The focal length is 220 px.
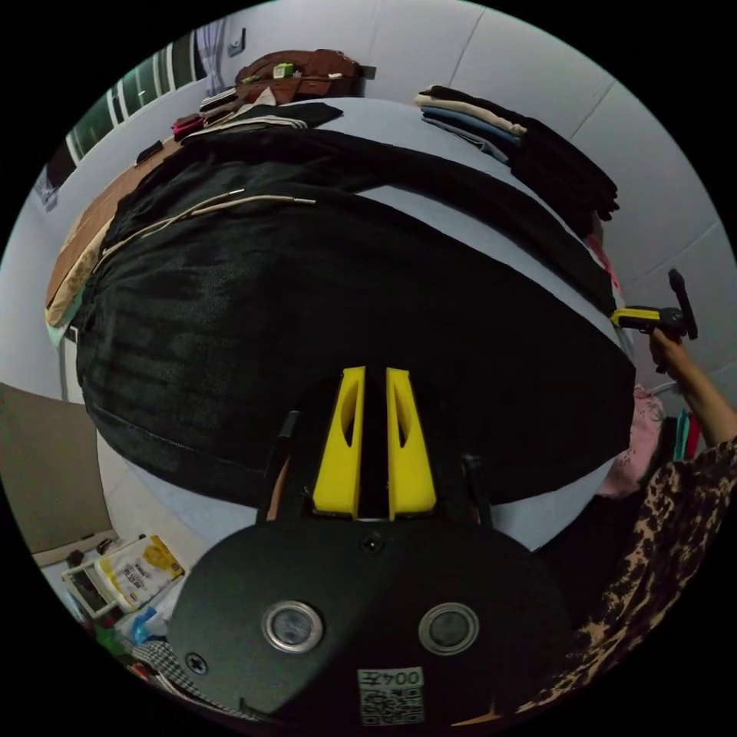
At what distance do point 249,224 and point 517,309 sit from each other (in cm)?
32.9

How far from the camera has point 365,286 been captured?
0.194 m

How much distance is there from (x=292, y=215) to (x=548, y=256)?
0.410m

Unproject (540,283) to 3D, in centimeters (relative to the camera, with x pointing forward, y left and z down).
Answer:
(25.0, -25.1, -14.0)

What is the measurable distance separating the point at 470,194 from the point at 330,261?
0.257m

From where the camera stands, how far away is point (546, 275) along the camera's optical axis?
10.27 inches

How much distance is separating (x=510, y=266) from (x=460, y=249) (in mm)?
83

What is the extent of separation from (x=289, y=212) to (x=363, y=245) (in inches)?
3.70

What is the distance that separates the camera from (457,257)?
8.56 inches

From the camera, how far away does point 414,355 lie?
0.617 ft

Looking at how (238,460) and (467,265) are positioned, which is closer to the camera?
(238,460)

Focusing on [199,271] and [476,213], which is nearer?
[199,271]

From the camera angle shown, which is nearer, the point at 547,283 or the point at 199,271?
the point at 199,271

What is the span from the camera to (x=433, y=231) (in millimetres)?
213

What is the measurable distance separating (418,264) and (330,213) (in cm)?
11.1

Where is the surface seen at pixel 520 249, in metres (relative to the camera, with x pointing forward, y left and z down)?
(0.263, -0.237, -0.205)

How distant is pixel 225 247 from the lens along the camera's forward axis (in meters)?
0.179

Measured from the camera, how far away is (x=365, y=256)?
19.9 cm

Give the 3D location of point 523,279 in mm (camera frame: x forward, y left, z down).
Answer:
(234, -203, -133)

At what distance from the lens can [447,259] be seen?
21.4cm

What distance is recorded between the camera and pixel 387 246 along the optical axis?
0.665 feet
